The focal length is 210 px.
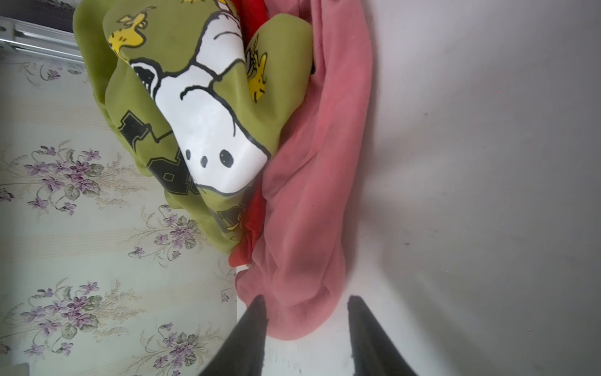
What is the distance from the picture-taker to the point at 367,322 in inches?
2.77

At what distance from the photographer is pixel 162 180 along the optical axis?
0.174m

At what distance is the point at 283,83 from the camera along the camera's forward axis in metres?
0.122

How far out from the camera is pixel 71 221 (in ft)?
1.251

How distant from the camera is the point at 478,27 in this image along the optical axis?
0.072 metres

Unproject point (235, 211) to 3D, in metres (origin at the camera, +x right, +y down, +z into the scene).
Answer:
(-0.056, 0.019, 0.172)

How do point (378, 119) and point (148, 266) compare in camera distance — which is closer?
point (378, 119)

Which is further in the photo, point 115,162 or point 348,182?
point 115,162

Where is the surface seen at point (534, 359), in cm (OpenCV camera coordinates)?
(6.7, 4.7, 6.1)

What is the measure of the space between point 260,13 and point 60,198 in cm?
47.9

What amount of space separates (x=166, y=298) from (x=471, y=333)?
53.6 cm

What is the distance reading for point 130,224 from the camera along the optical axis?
1.381 ft

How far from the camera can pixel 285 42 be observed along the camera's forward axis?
124 millimetres

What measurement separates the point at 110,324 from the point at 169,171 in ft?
1.406

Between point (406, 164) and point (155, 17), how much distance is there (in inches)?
6.97

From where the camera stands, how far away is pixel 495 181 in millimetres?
68

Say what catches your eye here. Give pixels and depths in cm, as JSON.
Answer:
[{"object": "salmon cloth", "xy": [305, 195], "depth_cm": 11.0}]

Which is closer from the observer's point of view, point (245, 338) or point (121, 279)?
point (245, 338)
